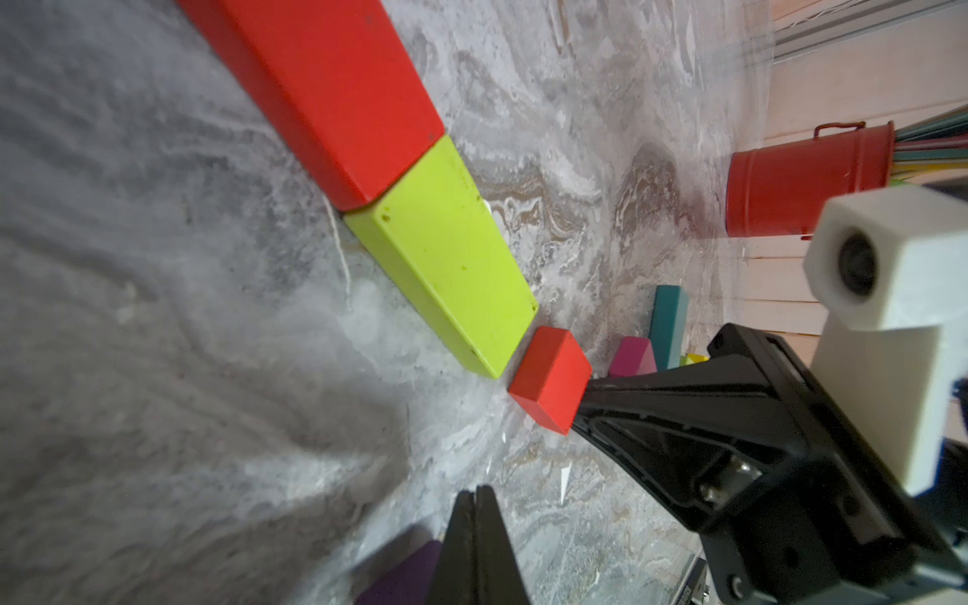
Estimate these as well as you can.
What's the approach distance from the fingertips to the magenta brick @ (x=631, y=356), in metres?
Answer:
The magenta brick @ (x=631, y=356) is 0.099 metres ahead.
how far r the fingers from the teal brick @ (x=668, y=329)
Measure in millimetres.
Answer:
189 millimetres.
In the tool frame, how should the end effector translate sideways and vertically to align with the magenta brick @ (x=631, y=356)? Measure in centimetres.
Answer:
Shift 9.0 centimetres to the right and 2.2 centimetres down.
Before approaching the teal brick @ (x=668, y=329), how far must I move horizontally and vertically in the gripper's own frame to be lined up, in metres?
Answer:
The alignment correction needed for the teal brick @ (x=668, y=329) in the gripper frame is 0.130 metres to the right and 0.026 metres down.
